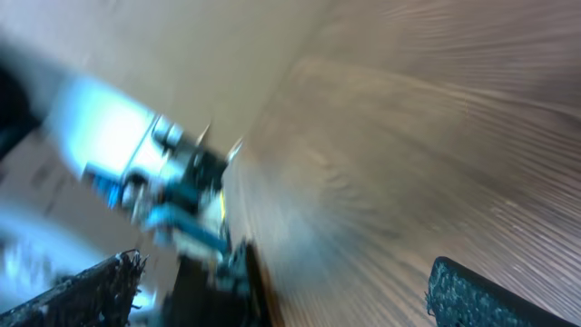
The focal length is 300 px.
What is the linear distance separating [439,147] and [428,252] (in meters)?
0.110

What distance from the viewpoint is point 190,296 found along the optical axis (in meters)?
0.326

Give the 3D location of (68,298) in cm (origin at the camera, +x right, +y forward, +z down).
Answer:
(-5.0, 6.7, 3.1)

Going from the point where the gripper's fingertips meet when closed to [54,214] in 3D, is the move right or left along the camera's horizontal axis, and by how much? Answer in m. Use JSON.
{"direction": "left", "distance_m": 0.175}

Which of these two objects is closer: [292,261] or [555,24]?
[555,24]

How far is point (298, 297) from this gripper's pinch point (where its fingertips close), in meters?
0.305

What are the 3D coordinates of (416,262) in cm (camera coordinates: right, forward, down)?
(11.6, 26.5, 9.0)

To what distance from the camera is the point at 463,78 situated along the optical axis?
0.322m

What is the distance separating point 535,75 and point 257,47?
27.03 inches

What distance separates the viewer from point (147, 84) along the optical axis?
786 millimetres

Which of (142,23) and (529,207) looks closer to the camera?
(529,207)

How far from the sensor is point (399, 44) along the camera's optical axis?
0.459m

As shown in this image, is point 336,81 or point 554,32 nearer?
point 554,32

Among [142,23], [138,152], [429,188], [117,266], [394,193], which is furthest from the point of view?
[138,152]

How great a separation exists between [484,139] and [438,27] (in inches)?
8.35

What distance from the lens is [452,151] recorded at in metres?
0.290

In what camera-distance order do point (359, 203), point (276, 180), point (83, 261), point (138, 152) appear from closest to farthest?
point (83, 261), point (359, 203), point (276, 180), point (138, 152)

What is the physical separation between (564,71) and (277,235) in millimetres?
393

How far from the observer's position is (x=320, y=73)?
0.661m

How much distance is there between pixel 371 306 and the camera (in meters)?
0.280

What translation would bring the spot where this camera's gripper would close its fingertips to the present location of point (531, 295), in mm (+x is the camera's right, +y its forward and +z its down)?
(159, 95, 52)

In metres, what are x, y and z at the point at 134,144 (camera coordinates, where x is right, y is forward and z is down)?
(-1.484, 2.841, -0.166)

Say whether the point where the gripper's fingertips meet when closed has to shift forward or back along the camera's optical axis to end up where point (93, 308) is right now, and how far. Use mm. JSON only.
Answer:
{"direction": "back", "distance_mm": 19}

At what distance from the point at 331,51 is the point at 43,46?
2.255ft

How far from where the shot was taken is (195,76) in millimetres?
810

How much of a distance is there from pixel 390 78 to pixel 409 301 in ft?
1.010

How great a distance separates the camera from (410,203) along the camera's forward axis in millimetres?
301
